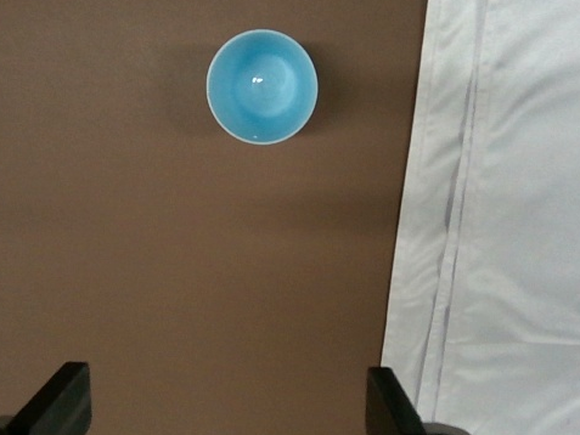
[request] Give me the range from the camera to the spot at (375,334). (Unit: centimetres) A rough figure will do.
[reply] It's 47 centimetres away.
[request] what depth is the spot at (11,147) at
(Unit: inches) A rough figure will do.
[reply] That's 16 inches.
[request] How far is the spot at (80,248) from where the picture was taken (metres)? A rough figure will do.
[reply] The spot at (80,248) sits about 0.44 metres away.
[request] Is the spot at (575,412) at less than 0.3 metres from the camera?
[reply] no
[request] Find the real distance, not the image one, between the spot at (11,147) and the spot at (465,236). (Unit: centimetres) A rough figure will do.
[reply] About 42 centimetres apart.
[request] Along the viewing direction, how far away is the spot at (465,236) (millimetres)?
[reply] 435 millimetres from the camera.
